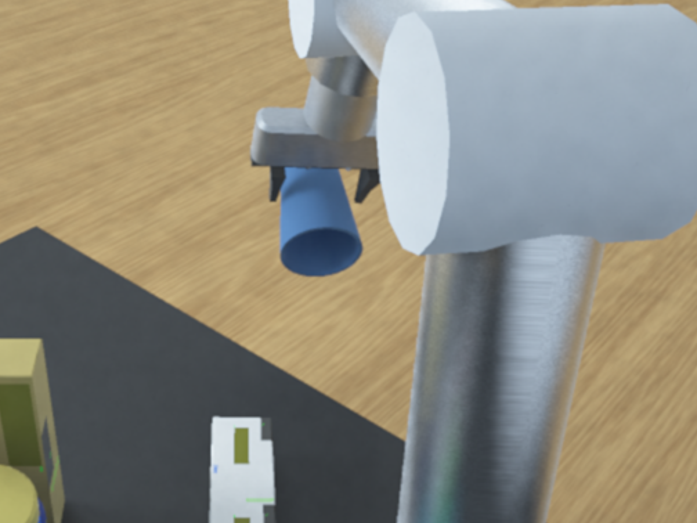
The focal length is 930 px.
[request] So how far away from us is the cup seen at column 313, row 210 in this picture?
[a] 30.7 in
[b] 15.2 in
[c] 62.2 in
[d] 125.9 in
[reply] a
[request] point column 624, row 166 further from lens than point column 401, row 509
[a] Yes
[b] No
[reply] b
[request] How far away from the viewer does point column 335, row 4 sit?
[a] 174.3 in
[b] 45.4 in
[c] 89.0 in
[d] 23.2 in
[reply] d
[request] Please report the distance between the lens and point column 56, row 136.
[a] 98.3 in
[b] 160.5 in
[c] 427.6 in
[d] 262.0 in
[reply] a
